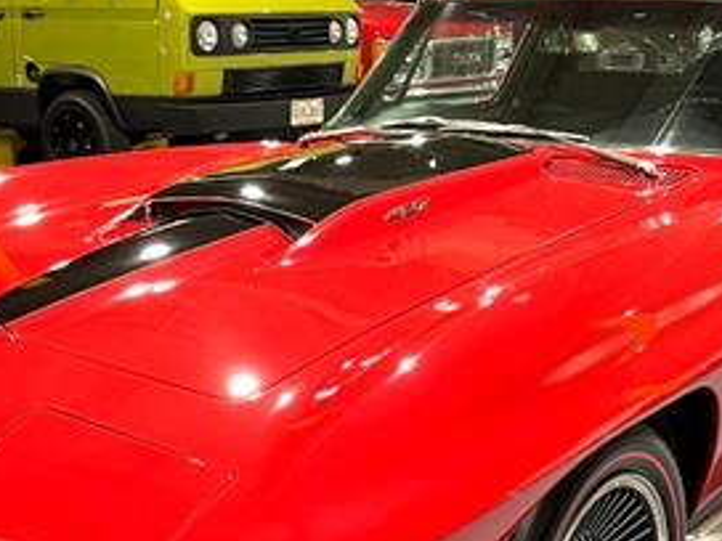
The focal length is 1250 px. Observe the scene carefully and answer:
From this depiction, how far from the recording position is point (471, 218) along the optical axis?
2.37 metres

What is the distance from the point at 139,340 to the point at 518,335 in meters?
0.58

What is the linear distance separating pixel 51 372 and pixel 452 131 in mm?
1459

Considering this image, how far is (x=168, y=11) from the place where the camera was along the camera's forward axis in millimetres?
7040

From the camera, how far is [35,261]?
2519mm

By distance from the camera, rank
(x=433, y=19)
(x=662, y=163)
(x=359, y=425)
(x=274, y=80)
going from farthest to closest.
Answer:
(x=274, y=80) > (x=433, y=19) > (x=662, y=163) > (x=359, y=425)

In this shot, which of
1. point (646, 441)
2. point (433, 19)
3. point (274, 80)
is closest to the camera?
point (646, 441)

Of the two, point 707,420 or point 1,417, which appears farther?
point 707,420

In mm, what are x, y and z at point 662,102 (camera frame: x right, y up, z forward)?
(724, 403, 3040)

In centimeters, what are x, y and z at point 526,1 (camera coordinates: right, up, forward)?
(44, 70, 334)

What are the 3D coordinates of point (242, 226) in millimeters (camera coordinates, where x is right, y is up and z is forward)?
(-225, 82, 2398)

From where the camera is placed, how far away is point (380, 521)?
4.99ft

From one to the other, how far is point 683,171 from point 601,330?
0.95 m

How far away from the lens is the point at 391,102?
341 centimetres

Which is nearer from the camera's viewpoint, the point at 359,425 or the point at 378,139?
the point at 359,425

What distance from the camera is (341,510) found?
60.1 inches

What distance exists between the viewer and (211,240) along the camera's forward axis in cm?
234

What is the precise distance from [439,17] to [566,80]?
0.48 meters

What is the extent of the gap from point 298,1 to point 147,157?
4439mm

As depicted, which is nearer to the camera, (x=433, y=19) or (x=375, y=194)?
(x=375, y=194)

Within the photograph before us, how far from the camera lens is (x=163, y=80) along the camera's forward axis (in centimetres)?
709

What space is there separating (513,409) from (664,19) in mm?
1714

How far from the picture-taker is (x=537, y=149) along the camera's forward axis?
2.79 metres
